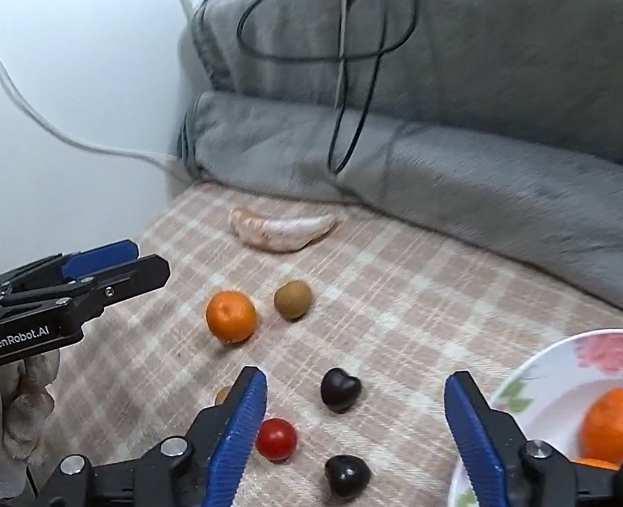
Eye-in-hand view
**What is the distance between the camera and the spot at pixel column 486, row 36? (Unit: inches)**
7.5 in.

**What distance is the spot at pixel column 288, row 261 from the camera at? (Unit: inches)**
11.7 in.

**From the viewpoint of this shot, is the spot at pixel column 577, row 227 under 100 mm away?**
No.

